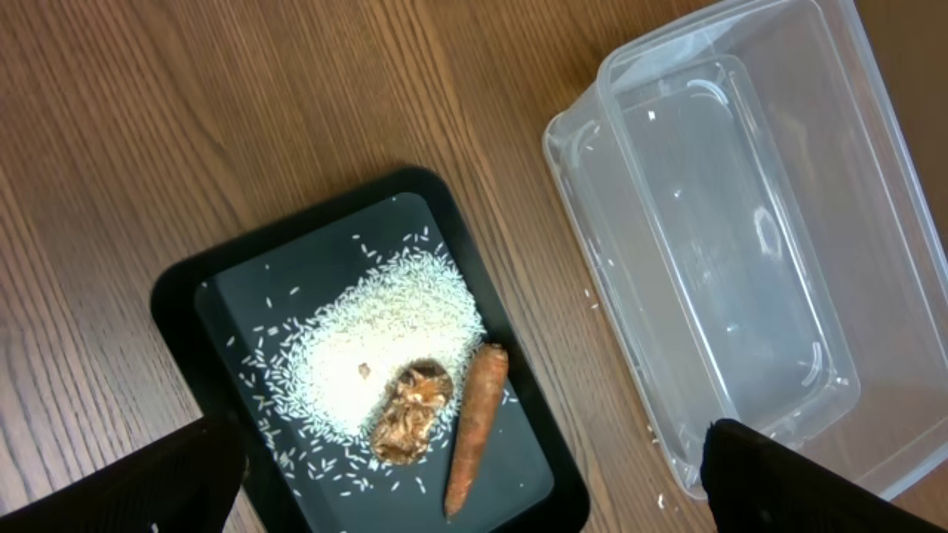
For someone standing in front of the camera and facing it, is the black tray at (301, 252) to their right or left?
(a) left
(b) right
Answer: b
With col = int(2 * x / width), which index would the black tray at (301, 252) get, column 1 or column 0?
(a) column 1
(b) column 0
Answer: b
